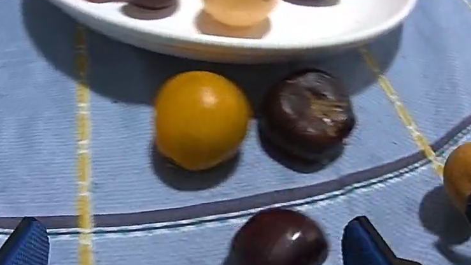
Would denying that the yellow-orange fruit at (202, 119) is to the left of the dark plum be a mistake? yes
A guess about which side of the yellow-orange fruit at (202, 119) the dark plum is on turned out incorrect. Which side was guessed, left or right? left
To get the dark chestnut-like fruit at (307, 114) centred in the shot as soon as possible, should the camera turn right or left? right
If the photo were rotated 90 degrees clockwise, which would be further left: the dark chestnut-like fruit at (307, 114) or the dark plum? the dark plum
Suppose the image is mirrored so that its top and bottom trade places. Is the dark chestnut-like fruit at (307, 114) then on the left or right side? right
